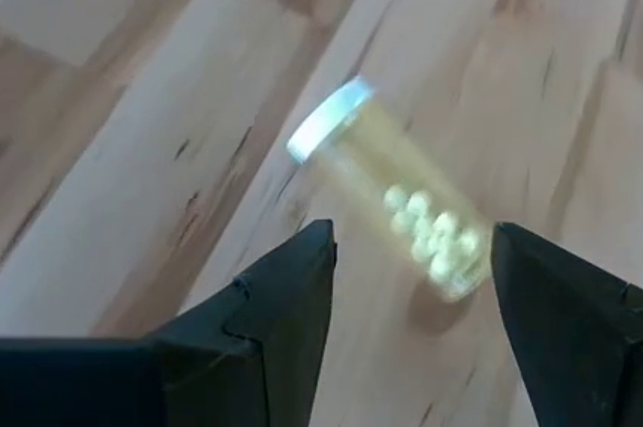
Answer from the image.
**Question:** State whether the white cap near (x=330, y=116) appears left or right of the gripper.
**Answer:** left

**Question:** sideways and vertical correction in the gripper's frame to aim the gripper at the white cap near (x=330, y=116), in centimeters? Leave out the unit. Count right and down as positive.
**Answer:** -2.3, -2.1

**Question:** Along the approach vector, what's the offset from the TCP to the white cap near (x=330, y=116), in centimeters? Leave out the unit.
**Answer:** 3.5

